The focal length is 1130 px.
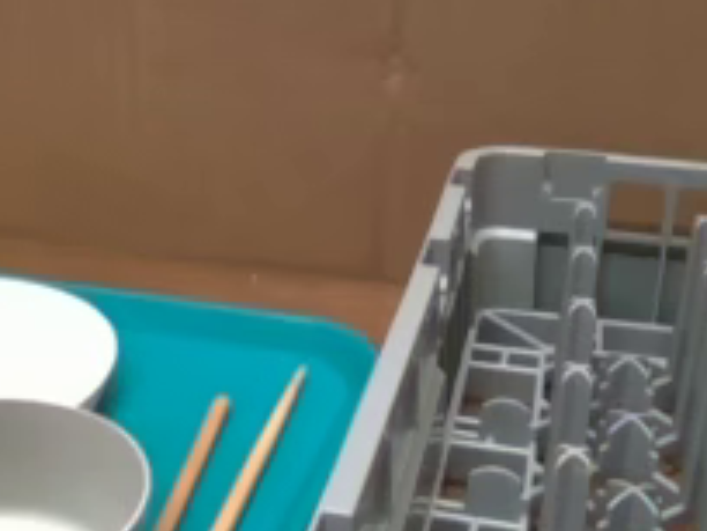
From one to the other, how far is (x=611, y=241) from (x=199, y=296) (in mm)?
229

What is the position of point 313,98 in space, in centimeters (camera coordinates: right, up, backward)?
(-2.2, 9.1, -62.5)

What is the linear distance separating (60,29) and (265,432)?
0.986 ft

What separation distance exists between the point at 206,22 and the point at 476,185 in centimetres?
19.0

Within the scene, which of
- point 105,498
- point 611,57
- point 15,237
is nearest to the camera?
point 105,498

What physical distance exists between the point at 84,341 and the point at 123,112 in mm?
186

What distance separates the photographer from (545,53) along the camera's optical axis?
0.583 meters

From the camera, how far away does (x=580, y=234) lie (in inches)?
21.33

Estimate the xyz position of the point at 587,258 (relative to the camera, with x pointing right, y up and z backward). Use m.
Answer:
(0.111, 0.003, -0.532)

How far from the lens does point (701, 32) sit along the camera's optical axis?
1.831 ft

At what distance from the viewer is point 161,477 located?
44.9 cm

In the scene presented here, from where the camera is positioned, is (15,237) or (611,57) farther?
(15,237)

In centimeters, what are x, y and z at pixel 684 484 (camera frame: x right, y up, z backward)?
(12.5, -8.3, -42.1)

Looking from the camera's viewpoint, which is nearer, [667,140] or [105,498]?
[105,498]

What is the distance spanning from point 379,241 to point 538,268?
0.429 ft

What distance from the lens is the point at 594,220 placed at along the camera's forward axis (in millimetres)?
537

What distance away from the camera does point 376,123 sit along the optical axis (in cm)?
62.1

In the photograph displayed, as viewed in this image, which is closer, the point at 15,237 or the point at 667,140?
the point at 667,140

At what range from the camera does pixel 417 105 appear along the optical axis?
61.2 centimetres

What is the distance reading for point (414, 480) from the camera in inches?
14.16

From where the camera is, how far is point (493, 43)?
1.928 ft

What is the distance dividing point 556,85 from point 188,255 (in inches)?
9.54

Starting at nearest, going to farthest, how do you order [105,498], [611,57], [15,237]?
1. [105,498]
2. [611,57]
3. [15,237]
